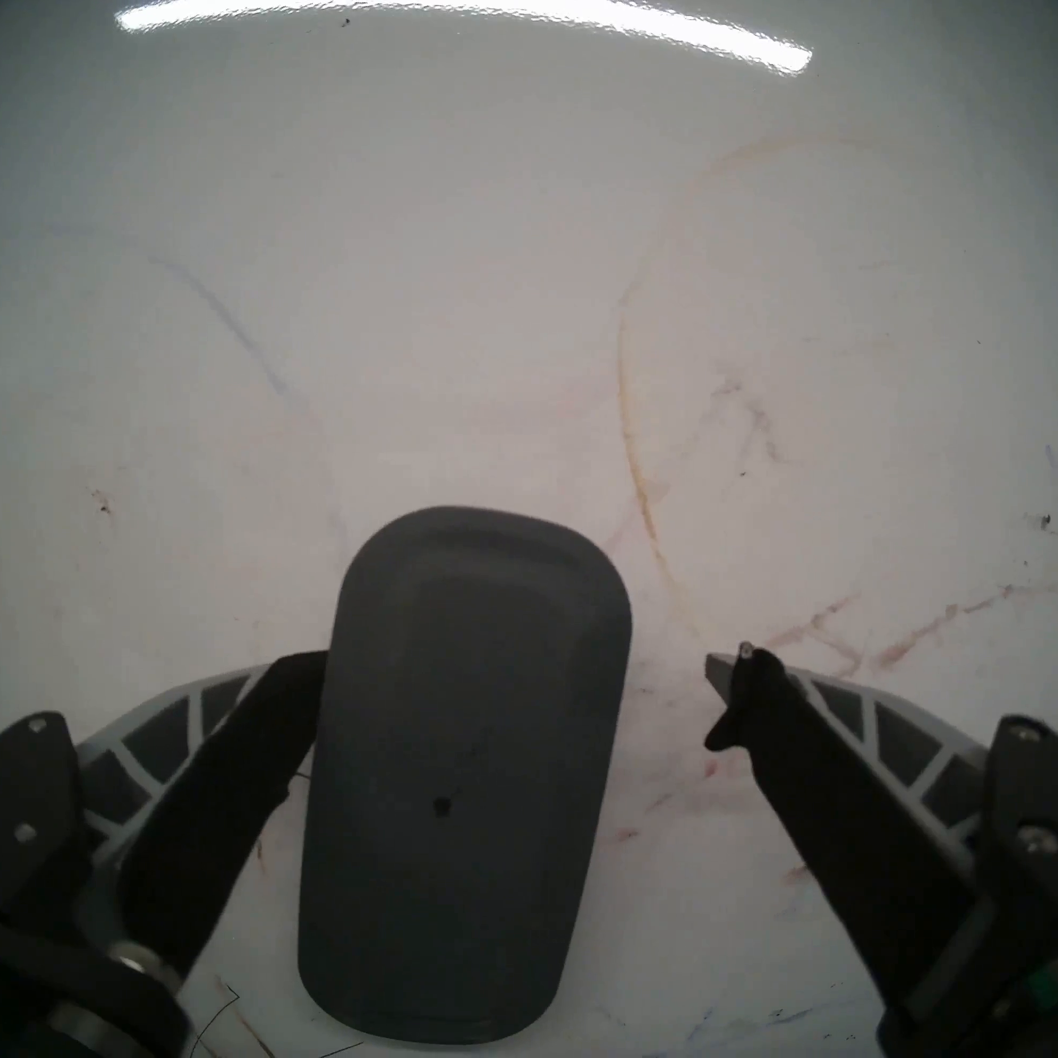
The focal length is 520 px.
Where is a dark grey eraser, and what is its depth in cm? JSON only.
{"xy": [464, 783], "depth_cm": 9.6}
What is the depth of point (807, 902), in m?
0.131
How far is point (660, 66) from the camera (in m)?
0.127
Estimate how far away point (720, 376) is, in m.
0.128
